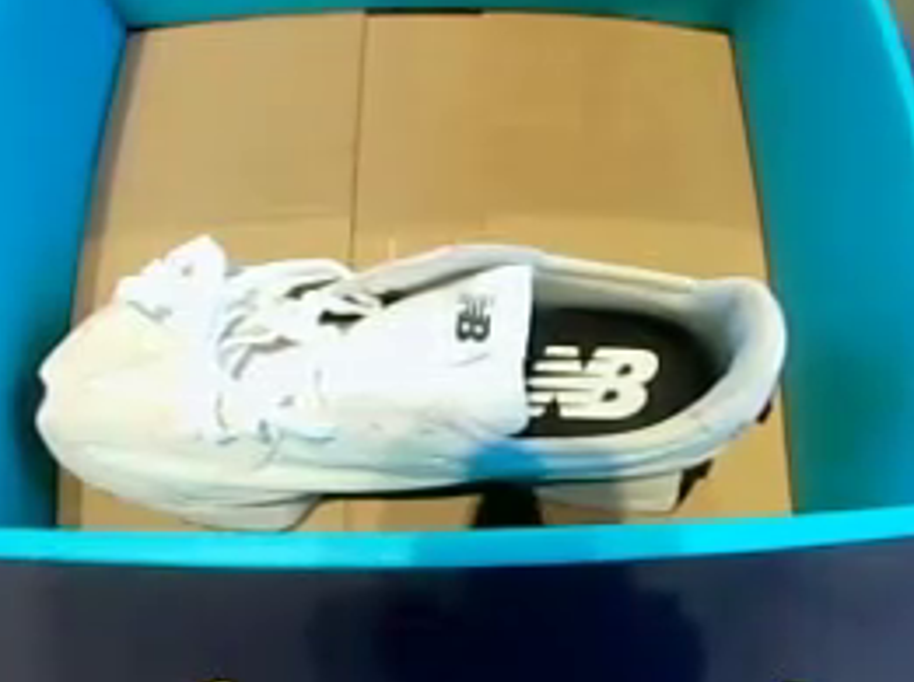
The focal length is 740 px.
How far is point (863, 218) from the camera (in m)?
0.27
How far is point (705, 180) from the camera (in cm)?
36.2
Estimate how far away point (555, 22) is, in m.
0.37
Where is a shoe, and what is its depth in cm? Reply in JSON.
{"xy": [390, 372], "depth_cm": 22.0}
